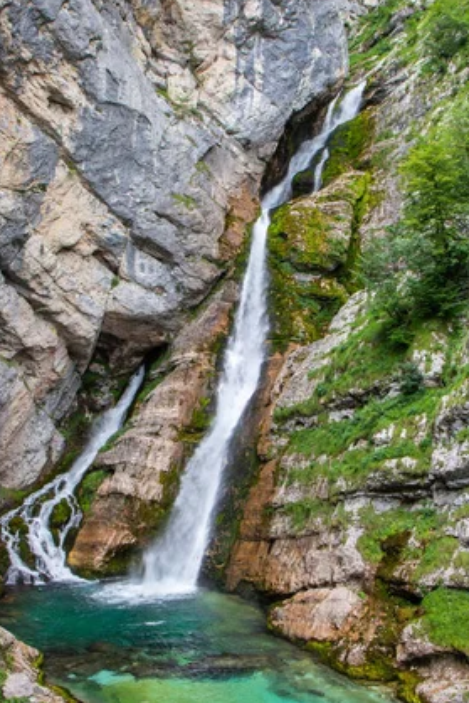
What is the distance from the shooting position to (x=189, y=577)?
68.0 ft

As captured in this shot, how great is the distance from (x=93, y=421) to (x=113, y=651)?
568 inches

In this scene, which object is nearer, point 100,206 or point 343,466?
point 343,466

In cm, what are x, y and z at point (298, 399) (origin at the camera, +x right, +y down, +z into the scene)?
(220, 164, 2187)

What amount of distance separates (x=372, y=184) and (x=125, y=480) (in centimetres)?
1852

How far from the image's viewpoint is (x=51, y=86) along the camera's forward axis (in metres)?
24.1

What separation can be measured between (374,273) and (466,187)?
3.89m

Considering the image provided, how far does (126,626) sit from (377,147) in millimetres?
26518

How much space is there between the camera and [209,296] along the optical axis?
29349 mm

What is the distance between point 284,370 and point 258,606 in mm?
9002

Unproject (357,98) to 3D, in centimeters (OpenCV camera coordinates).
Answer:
(735, -1516, 3787)

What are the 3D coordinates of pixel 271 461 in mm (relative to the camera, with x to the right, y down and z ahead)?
(1240, 3685, 21343)

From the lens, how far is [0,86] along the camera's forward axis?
75.3ft

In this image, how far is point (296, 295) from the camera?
89.8 feet

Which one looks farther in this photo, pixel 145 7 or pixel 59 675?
pixel 145 7

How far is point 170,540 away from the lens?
71.7 feet

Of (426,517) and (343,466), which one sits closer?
(426,517)

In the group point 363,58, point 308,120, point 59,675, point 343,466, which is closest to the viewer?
point 59,675

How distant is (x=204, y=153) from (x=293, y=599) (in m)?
21.3

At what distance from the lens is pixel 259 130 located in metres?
32.7

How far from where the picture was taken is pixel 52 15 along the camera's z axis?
77.5 ft

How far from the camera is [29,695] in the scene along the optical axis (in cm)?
962

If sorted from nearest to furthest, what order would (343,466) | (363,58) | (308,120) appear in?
(343,466) < (308,120) < (363,58)
